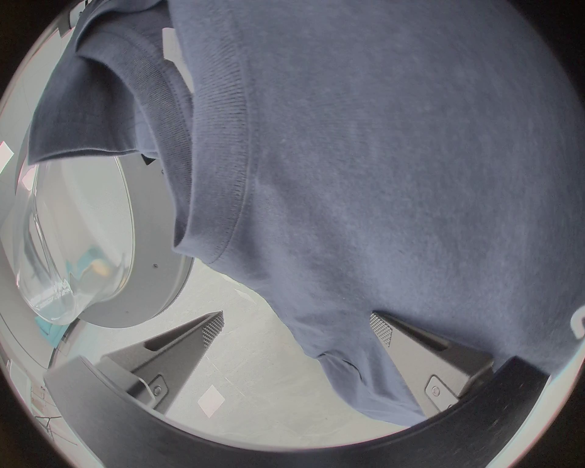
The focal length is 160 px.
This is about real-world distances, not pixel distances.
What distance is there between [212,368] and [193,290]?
1.377ft

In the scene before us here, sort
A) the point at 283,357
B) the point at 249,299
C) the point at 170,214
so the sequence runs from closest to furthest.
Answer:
the point at 170,214, the point at 283,357, the point at 249,299

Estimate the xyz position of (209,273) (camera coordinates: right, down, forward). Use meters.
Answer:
(-0.408, 0.196, 0.707)

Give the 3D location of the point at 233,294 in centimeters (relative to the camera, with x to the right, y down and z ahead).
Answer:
(-21.7, 22.5, 53.6)

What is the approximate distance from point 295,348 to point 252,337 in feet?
0.414

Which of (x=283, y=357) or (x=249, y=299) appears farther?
(x=249, y=299)

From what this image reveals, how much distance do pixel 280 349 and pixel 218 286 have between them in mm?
394

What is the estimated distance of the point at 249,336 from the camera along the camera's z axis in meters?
0.374

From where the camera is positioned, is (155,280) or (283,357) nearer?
(155,280)

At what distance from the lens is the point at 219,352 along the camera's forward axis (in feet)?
1.161

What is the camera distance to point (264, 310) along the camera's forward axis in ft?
1.419

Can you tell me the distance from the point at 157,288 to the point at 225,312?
345 millimetres

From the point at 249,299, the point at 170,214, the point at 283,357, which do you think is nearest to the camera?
the point at 170,214

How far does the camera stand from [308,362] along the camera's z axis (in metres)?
0.276

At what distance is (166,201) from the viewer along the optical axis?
154 mm

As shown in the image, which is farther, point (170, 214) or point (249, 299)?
point (249, 299)

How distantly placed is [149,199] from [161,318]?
691 millimetres

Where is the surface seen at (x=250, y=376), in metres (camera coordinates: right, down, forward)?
(-0.096, 0.331, 0.278)

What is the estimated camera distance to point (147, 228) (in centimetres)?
15.6

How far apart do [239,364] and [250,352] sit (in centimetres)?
4.3

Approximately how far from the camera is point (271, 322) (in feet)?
1.286

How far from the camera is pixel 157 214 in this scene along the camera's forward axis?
0.155 m

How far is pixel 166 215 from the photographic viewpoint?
0.160 meters
